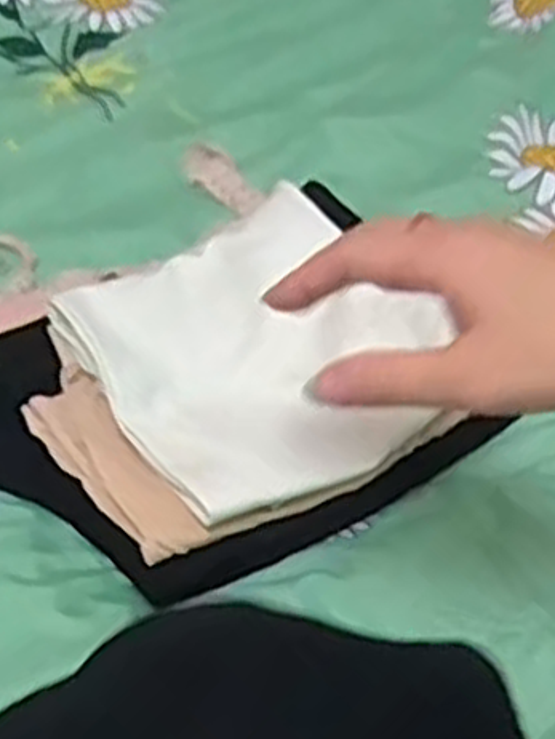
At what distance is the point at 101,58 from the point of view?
868 mm

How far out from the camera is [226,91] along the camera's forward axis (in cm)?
82.2

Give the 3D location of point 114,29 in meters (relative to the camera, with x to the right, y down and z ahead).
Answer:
(-0.126, -0.259, 0.902)

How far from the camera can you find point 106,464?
1.788ft

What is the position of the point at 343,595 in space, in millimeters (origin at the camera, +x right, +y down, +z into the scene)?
(33, 113, 541)

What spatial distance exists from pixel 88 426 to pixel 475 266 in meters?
0.259

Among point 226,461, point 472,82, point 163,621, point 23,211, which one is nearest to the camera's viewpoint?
point 163,621

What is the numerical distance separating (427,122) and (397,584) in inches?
14.82

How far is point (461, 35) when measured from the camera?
897 mm

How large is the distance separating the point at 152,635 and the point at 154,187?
1.385 feet

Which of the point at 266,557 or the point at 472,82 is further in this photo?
the point at 472,82

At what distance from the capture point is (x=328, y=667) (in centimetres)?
36.6

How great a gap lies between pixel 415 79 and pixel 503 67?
0.069 m

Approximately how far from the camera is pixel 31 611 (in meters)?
0.535

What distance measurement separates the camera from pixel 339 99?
815 millimetres

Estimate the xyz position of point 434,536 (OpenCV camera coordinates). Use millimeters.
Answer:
(83, 89, 573)

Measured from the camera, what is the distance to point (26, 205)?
0.748 m

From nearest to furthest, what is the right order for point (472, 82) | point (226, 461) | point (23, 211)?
point (226, 461), point (23, 211), point (472, 82)

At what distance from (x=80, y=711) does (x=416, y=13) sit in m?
0.683

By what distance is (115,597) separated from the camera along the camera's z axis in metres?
0.550

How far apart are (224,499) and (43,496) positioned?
4.61 inches

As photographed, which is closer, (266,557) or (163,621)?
(163,621)
